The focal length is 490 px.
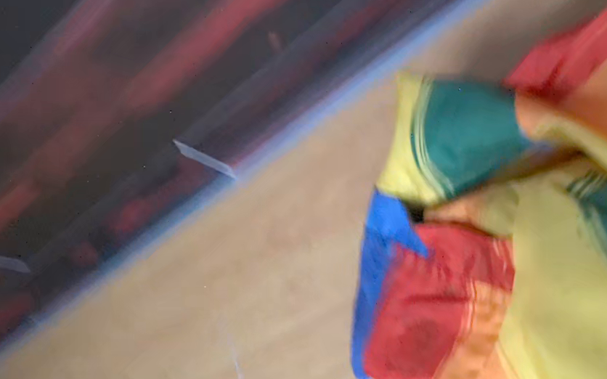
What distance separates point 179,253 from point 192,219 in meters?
0.03

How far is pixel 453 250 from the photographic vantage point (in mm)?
204

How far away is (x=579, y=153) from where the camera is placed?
16.7 cm

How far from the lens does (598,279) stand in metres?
0.14

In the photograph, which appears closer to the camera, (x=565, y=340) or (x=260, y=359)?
(x=565, y=340)

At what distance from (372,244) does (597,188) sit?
13.4cm

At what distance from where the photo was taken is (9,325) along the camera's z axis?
66.8cm

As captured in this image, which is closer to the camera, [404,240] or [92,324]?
[404,240]

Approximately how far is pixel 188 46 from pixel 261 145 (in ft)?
0.32

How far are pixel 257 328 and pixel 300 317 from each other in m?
0.04

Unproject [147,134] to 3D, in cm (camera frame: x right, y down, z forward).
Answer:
(-12.0, -3.9, 46.7)

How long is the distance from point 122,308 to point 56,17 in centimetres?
25.5

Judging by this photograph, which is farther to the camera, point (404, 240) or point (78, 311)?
point (78, 311)

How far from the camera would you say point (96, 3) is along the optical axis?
1.228 feet

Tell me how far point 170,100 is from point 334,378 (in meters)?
0.25

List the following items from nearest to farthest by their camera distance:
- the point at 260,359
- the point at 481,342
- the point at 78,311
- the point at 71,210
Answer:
the point at 481,342 → the point at 260,359 → the point at 71,210 → the point at 78,311

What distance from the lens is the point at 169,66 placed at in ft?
1.37

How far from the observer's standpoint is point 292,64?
0.43m

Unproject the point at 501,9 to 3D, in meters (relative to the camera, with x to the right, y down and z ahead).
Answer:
(0.139, -0.118, 0.334)

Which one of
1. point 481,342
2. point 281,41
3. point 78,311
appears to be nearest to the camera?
point 481,342

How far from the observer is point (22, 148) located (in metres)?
0.46

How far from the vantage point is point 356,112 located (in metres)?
0.40

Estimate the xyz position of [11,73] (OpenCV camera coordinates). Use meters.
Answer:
(-0.185, -0.068, 0.407)
